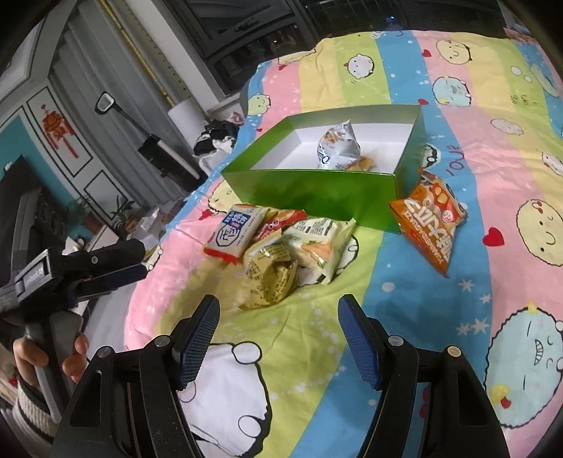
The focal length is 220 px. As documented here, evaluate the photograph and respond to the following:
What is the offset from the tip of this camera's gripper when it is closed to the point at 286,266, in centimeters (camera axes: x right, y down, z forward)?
(0.5, -1.3, 6.8)

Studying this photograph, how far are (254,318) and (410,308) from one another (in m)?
0.144

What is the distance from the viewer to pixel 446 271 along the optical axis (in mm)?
146

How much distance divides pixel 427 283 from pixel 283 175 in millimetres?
184

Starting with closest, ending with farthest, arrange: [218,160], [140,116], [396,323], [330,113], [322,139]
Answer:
[396,323] < [322,139] < [330,113] < [218,160] < [140,116]

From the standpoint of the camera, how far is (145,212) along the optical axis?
206.7 cm

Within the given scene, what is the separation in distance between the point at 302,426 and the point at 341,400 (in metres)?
0.036

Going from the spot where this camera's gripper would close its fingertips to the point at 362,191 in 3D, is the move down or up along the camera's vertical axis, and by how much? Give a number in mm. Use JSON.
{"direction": "up", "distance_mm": 82}

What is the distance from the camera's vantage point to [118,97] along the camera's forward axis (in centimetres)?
101.7

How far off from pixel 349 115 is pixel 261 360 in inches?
14.70

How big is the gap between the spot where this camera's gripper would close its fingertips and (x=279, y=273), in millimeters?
67

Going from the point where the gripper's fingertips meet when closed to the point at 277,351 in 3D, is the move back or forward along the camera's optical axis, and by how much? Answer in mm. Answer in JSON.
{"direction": "forward", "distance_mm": 42}

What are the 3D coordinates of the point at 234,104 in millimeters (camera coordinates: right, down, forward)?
(-272, -833, 1114)

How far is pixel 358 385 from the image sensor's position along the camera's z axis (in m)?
0.125

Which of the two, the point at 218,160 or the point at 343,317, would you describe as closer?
the point at 343,317

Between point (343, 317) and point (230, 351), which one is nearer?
point (343, 317)

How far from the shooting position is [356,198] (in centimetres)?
19.8

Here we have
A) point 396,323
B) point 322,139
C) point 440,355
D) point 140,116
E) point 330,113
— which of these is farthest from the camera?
point 140,116

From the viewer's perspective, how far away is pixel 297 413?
126mm

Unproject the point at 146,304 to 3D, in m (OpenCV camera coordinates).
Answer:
(-0.219, 0.104, 0.299)

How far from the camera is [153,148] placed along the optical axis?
1.085m

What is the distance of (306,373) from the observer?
0.147 meters

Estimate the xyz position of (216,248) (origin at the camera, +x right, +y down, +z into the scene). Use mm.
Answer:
(-83, 10, 275)

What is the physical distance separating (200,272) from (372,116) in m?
0.362

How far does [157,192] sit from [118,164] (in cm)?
55.5

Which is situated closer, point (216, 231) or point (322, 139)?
point (322, 139)

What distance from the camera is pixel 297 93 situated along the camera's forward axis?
19.88 inches
